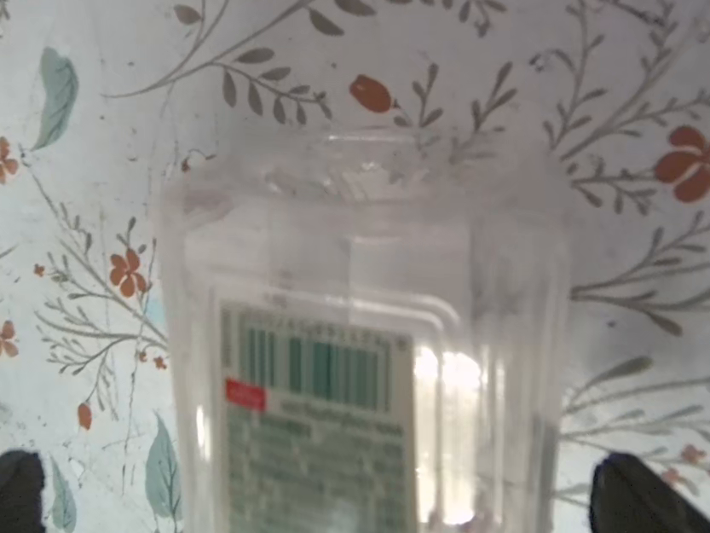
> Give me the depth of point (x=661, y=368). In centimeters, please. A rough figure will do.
Close to 12 cm.
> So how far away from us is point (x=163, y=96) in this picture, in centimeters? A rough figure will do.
Point (x=163, y=96) sits about 13 cm away.
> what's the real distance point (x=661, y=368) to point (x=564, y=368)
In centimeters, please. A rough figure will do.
Estimated: 2 cm.
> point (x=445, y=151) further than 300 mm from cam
Nope.
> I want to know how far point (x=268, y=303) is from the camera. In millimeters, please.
I'd say 72 mm.
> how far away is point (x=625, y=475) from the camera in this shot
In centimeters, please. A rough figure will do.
Its depth is about 9 cm.
